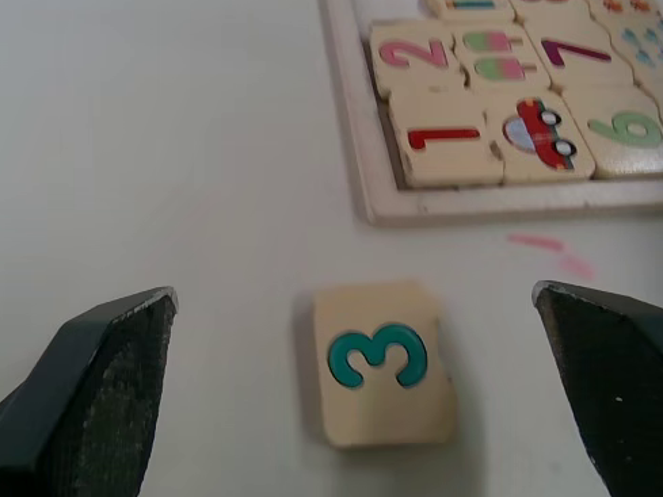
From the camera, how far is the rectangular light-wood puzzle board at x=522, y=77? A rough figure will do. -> Roughly 16 cm from the viewpoint.
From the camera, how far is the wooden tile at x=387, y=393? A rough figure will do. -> Roughly 11 cm from the viewpoint.
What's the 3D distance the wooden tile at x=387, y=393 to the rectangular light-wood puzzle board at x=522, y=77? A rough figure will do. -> approx 11 cm
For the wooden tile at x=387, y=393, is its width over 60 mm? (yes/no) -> no
